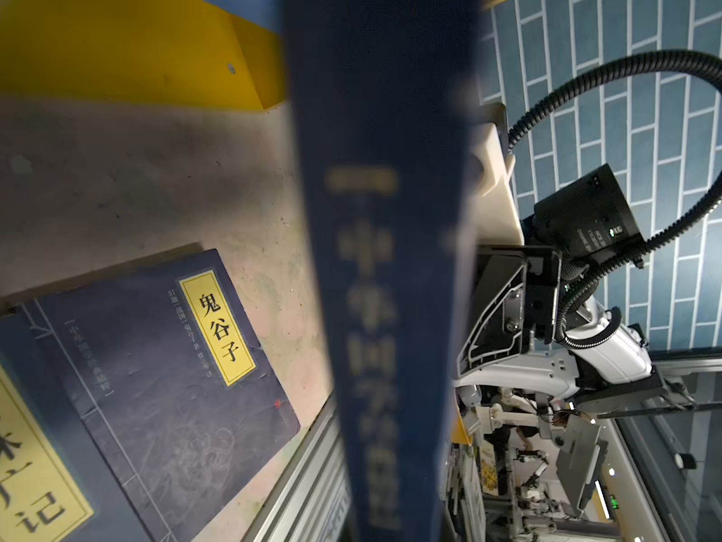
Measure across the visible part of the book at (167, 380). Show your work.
Actual size ≈ 17.9 cm
Edge pixels: (118, 278), (226, 503)
Size in the image = √((226 - 118)² + (503 - 278)²) = 250 px
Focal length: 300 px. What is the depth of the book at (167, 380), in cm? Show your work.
Distance = focal length × actual size / size in the image = 300 × 17.9 / 250 = 21.5 cm
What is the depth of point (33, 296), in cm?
17.3
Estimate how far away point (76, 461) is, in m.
0.16
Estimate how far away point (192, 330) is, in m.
0.24
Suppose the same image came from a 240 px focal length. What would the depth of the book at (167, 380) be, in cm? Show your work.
Distance = focal length × actual size / size in the image = 240 × 17.9 / 250 = 17.2 cm
